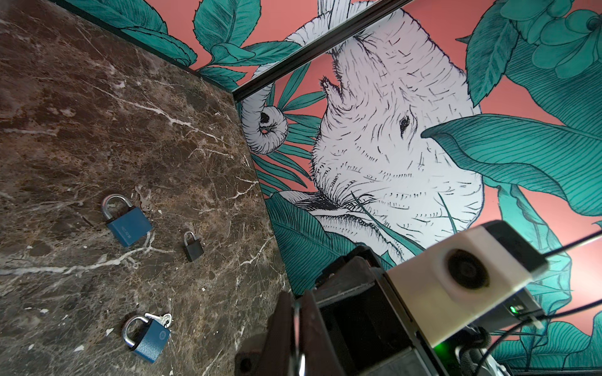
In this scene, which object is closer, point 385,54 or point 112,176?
point 112,176

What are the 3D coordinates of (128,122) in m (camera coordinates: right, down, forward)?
(-0.287, -0.094, 0.364)

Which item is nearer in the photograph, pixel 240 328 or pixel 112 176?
pixel 112 176

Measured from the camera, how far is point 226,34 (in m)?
0.539

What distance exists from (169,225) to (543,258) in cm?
44.5

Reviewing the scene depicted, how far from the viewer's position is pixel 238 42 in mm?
575

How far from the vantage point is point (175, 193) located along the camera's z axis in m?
0.407

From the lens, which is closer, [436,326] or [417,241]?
[436,326]

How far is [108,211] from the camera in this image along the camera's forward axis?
0.291m

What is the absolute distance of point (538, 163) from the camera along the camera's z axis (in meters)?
0.513

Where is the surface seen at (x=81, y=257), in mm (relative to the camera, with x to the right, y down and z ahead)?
(-263, 89, 261)

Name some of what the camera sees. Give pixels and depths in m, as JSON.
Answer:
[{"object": "shiny silver key", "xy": [162, 319], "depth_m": 0.318}, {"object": "blue padlock", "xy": [148, 338], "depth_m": 0.285}]

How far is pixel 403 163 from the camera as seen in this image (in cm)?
62.1

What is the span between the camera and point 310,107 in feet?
2.335

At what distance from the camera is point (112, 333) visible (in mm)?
265

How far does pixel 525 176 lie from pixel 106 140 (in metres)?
0.887

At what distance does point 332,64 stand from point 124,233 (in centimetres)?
67.3

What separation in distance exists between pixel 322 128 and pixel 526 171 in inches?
21.07
